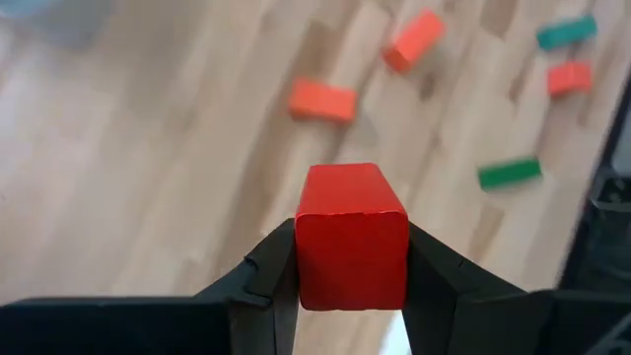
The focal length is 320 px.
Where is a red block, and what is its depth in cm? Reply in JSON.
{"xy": [351, 235], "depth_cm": 8.4}
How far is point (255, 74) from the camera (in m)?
0.327
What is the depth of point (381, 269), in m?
0.086
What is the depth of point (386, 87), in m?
0.354
